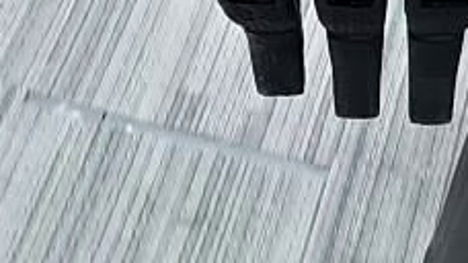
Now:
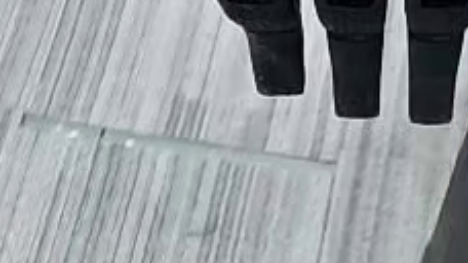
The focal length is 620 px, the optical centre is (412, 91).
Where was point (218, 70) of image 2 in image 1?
[222, 69]
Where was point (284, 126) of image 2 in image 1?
[282, 126]
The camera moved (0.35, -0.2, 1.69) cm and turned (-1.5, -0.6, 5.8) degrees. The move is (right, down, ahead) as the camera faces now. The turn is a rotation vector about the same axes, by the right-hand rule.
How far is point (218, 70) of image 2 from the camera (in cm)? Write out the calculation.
In image 1: (222, 69)
Lens distortion: small
Corrected for the turn = (222, 69) rotated by (1.5, 0.6, -5.8) degrees = (227, 72)
Parallax in x = 227 - 218 = 9 px, too small to triangulate
Depth by eye ~ 58.1 cm
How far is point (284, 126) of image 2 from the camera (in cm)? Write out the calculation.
In image 1: (282, 126)
Lens distortion: small
Corrected for the turn = (282, 126) rotated by (1.5, 0.6, -5.8) degrees = (292, 122)
Parallax in x = 292 - 284 = 8 px, too small to triangulate
Depth by eye ~ 56.6 cm
